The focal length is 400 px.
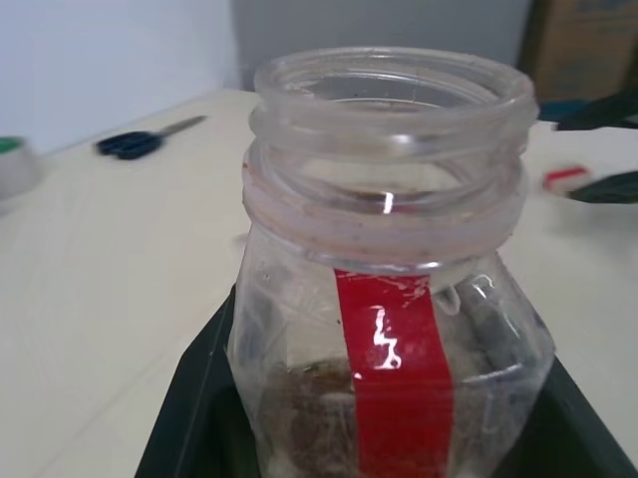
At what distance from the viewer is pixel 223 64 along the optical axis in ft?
2.515

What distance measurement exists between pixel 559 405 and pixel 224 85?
0.827 meters

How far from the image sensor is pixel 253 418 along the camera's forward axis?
63mm

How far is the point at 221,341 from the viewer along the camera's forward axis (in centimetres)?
6.9

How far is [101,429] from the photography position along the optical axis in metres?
0.198

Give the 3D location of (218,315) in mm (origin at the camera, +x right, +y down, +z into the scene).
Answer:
(-19, 14, 75)

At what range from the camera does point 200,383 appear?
0.061 m

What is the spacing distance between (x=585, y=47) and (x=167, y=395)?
1052 mm

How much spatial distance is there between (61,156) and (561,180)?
0.578m

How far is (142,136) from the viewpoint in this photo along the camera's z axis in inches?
20.80

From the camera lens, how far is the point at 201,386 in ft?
0.198

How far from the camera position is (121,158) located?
498 mm

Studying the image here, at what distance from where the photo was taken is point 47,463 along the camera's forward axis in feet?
0.603

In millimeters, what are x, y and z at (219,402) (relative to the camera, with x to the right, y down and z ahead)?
(-15, 24, 60)

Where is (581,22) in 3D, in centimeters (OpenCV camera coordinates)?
(54.0, -45.7, 80.1)
